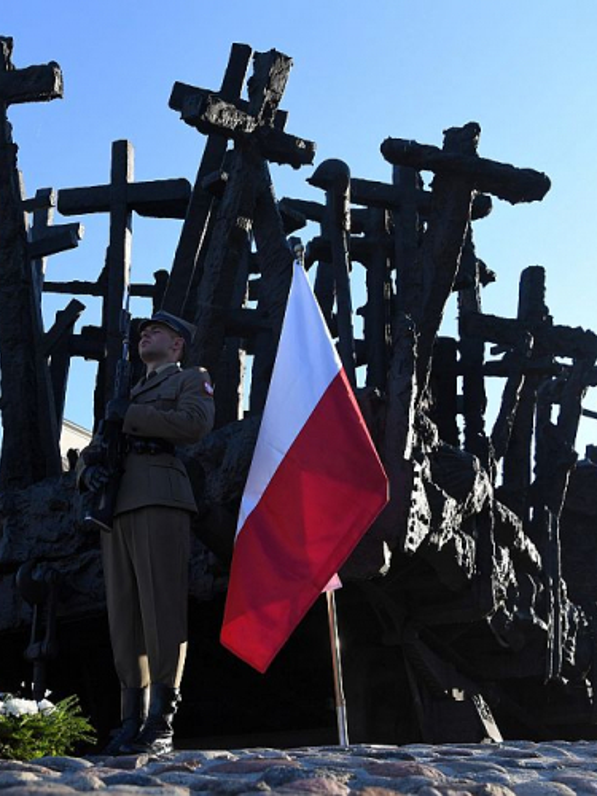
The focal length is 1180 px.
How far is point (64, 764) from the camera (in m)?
3.97
